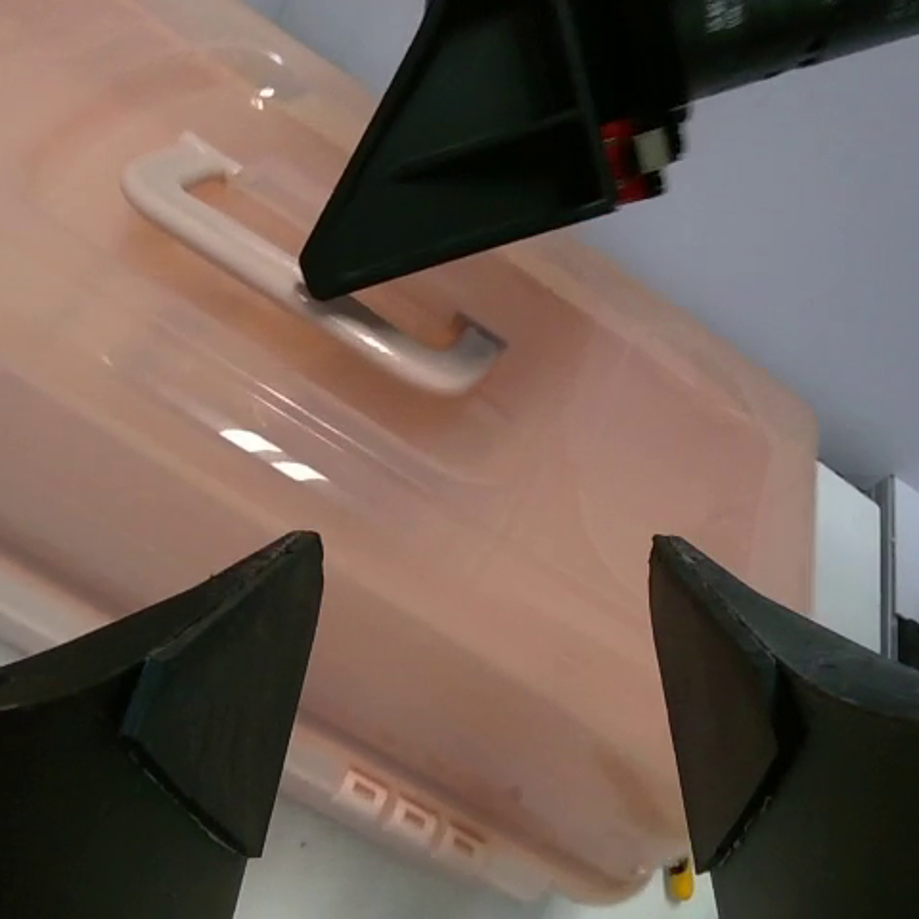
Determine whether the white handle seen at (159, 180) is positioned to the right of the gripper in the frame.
Nope.
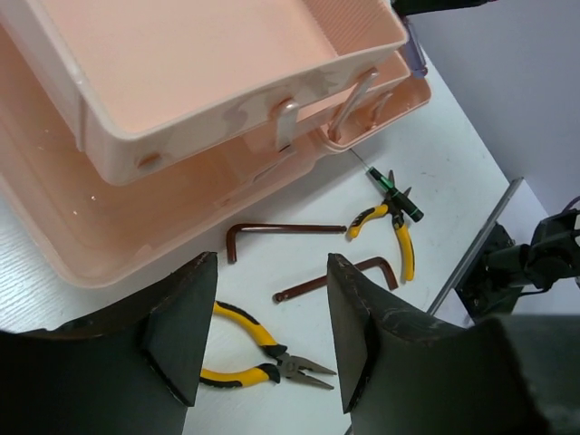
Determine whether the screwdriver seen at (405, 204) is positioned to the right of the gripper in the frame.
Yep.
